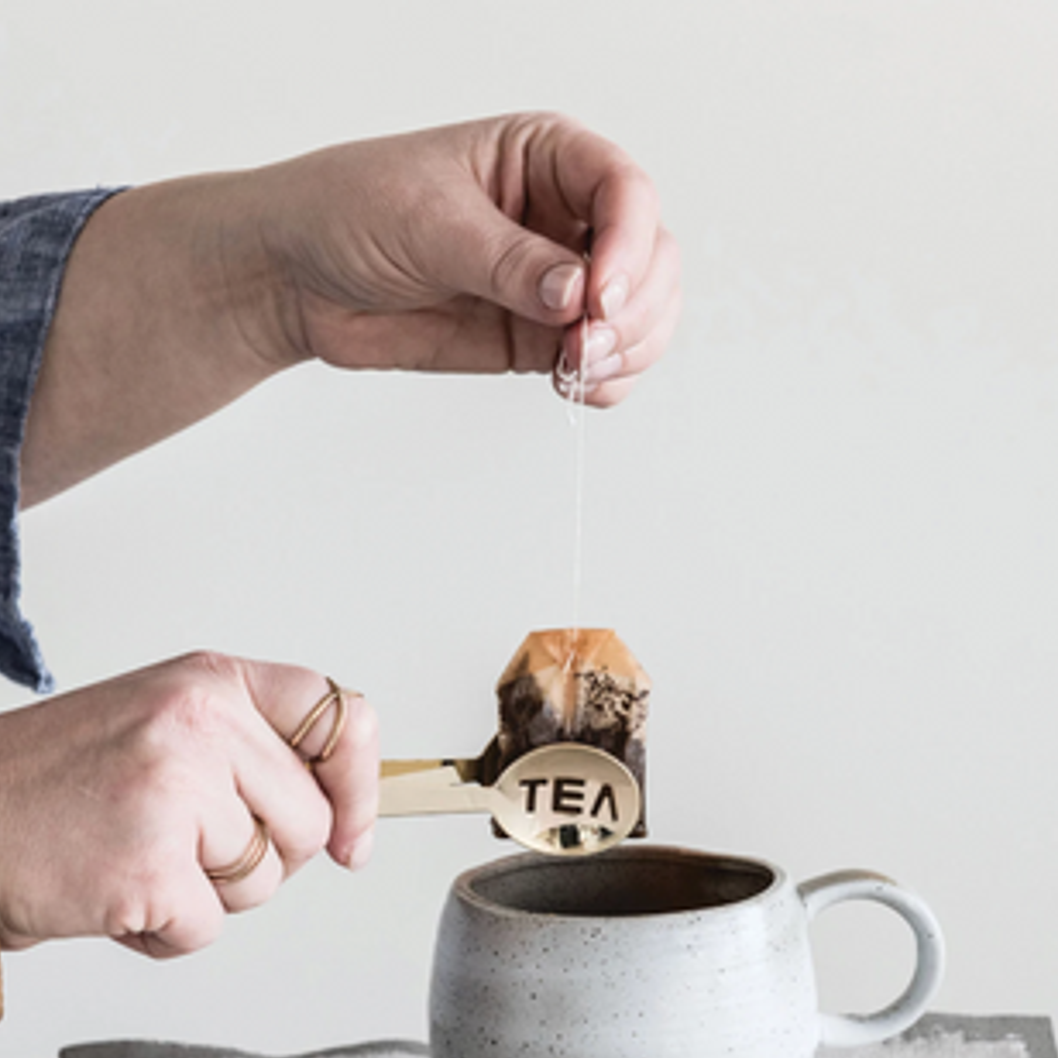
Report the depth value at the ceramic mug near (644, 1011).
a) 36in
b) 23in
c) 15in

a

